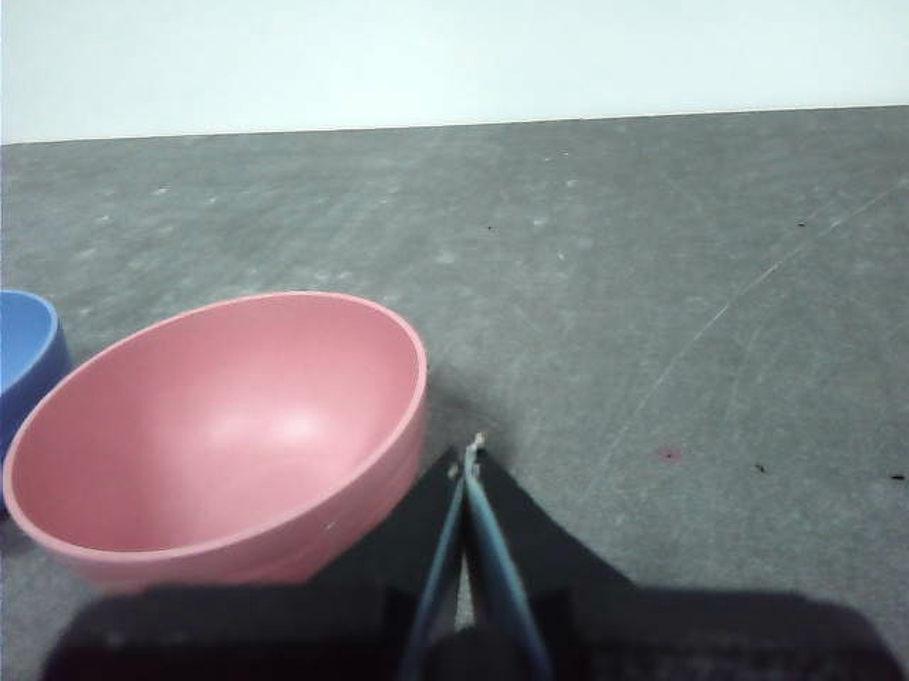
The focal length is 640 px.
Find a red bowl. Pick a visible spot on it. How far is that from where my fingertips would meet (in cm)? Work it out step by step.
Where the fingertips would meet: pixel (465, 462), depth: about 13.4 cm
Red bowl: pixel (235, 440), depth: about 30.1 cm
Forward = object depth - fingertip depth = 30.1 - 13.4 = 16.7 cm
Right of the fingertips: about -10.8 cm
Down from the fingertips: about 2.2 cm
Distance = sqrt(forward^2 + right^2 + down^2) = sqrt(16.7^2 + (-10.8)^2 + 2.2^2) = 20.0 cm
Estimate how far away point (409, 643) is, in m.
0.073
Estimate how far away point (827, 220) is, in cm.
45.9
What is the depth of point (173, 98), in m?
0.825
